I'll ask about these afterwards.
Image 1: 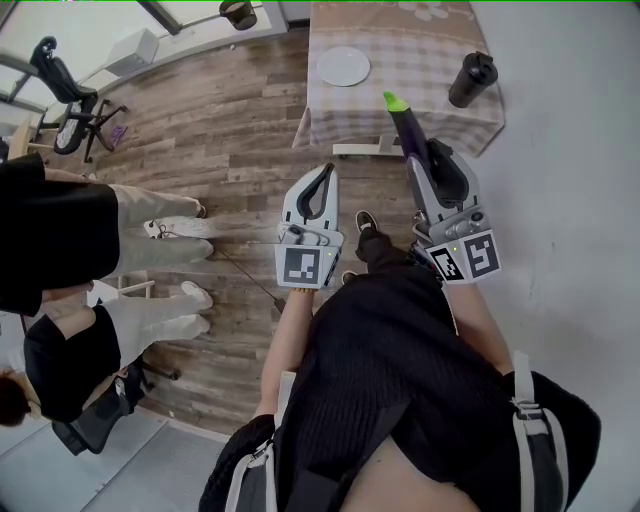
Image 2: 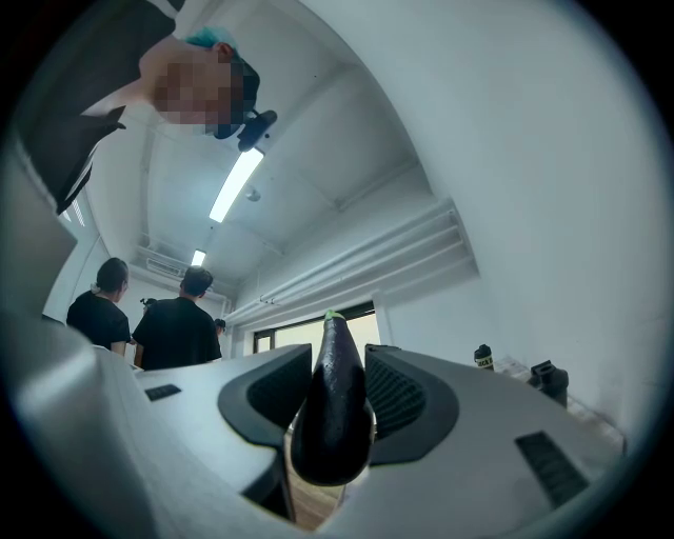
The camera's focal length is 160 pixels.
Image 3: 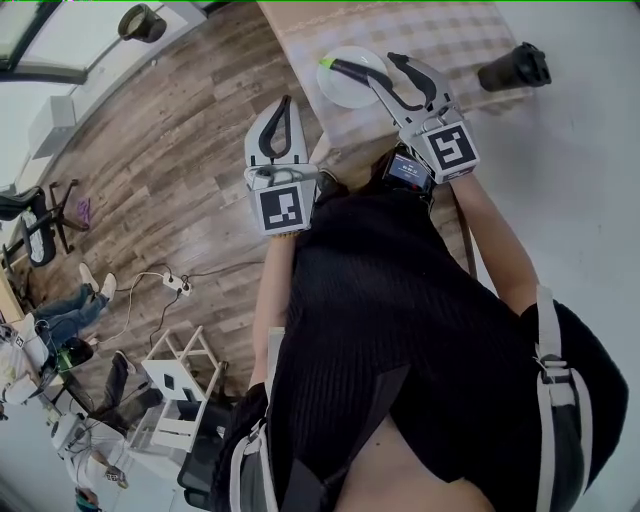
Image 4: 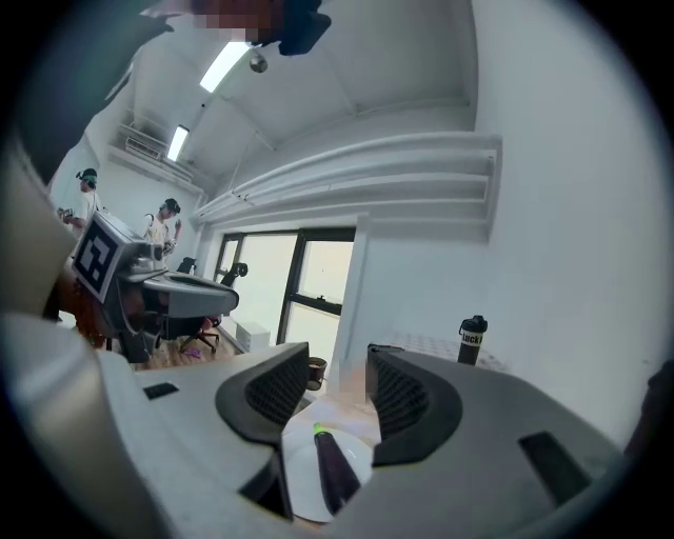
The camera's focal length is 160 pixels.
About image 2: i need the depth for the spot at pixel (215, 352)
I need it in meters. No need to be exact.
0.76
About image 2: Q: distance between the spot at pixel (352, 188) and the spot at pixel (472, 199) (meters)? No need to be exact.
1.85
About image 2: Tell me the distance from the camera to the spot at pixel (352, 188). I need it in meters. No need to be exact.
2.21
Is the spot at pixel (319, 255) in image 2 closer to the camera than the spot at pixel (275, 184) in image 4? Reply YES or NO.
NO
